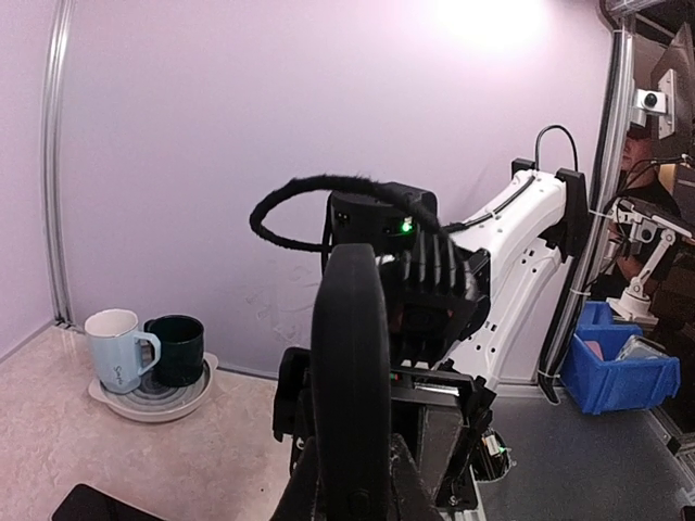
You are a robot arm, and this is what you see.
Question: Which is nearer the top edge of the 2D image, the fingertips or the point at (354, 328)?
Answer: the point at (354, 328)

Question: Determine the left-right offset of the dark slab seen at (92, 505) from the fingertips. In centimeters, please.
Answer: left 28.5

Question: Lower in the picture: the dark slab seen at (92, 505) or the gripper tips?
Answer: the dark slab seen at (92, 505)

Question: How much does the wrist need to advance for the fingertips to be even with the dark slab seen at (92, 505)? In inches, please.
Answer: 3.5

